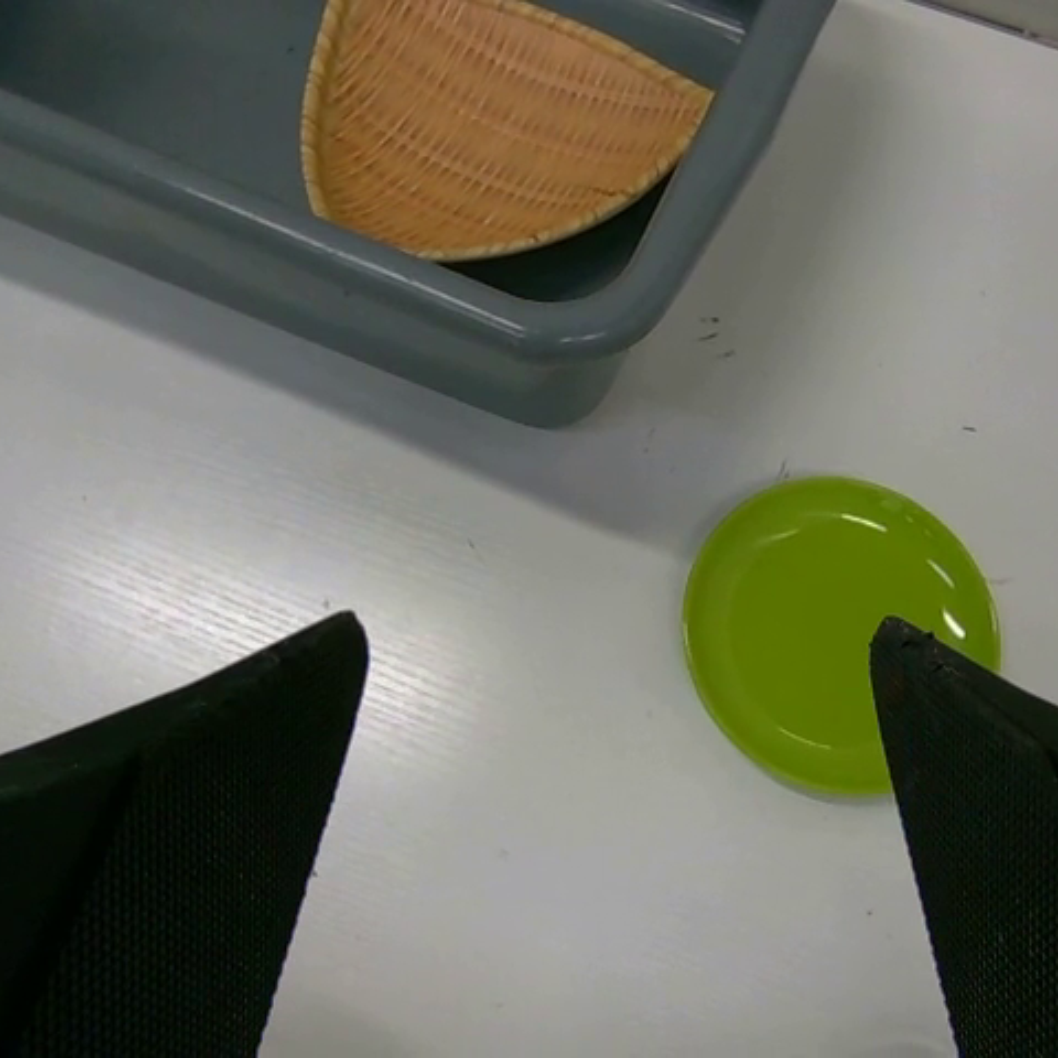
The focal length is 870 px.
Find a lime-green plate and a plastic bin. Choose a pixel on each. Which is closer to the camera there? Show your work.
Lime-green plate: pixel (799, 574), depth ≈ 41.6 cm
Plastic bin: pixel (173, 111), depth ≈ 48.3 cm
Compare the depths: 41.6 < 48.3
Answer: lime-green plate
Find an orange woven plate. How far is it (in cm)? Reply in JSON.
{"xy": [470, 126], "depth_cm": 48.0}
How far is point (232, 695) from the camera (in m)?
0.104
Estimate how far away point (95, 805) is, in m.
0.077
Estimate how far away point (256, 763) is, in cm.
10.8
